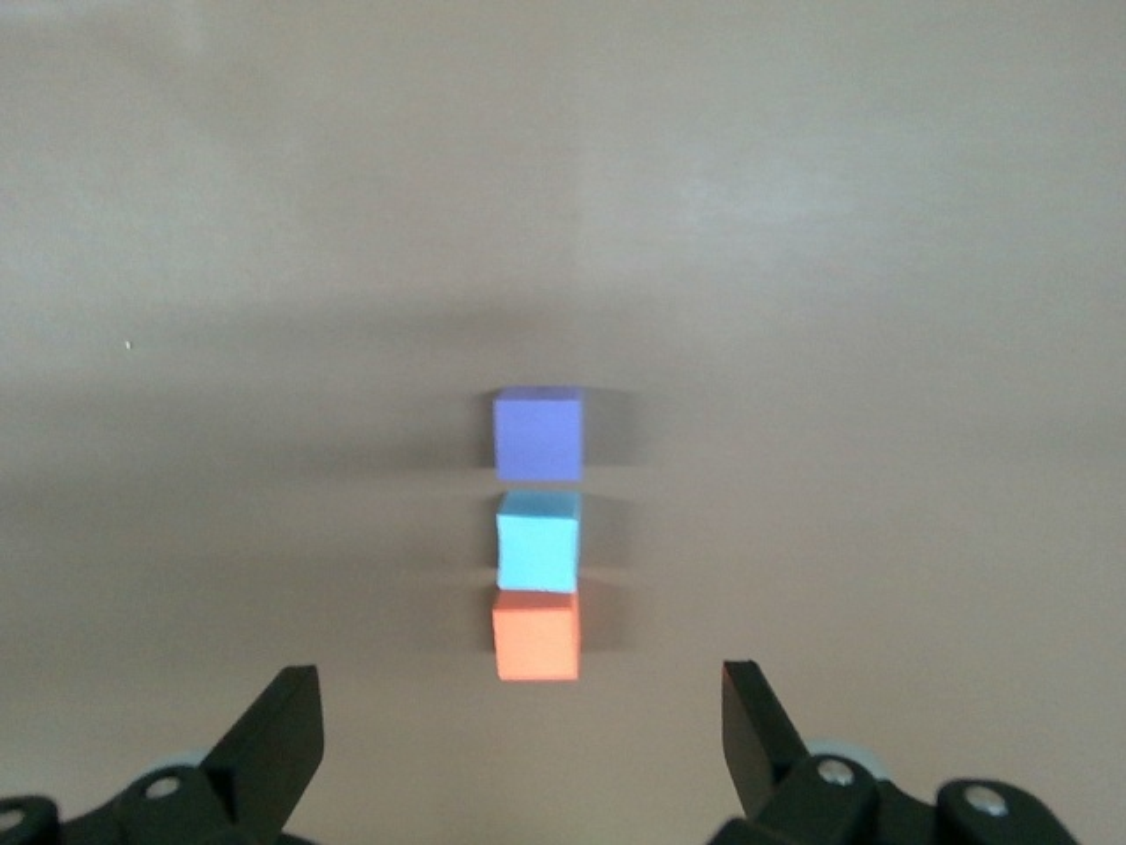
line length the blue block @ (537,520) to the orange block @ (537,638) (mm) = 97
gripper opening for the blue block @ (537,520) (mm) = 59
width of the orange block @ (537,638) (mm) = 66
